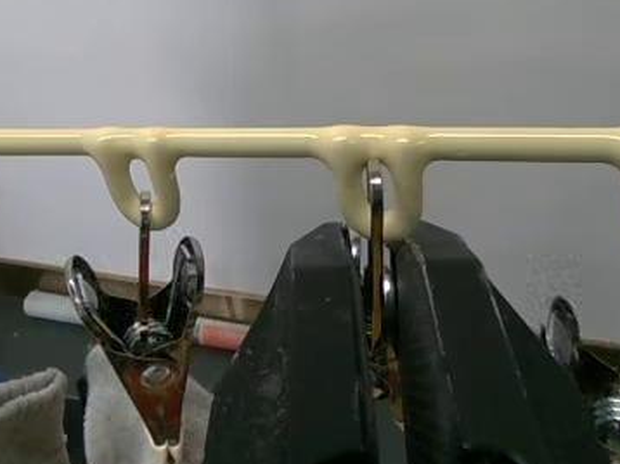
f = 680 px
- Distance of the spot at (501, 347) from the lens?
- The spot at (501, 347) is at a depth of 0.071 metres.
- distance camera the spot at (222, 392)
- The camera is separated from the spot at (222, 392) by 0.072 metres.
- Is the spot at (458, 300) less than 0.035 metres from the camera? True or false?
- False
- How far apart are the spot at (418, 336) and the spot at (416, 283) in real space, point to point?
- The distance from the spot at (418, 336) to the spot at (416, 283) is 0.007 metres.
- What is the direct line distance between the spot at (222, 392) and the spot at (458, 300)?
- Measured point to point, the spot at (222, 392) and the spot at (458, 300) are 0.028 metres apart.
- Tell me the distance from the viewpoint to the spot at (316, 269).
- The spot at (316, 269) sits 0.083 metres from the camera.
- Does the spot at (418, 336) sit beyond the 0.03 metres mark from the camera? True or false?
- True
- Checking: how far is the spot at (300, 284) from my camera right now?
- Measured from the camera, the spot at (300, 284) is 0.081 metres away.
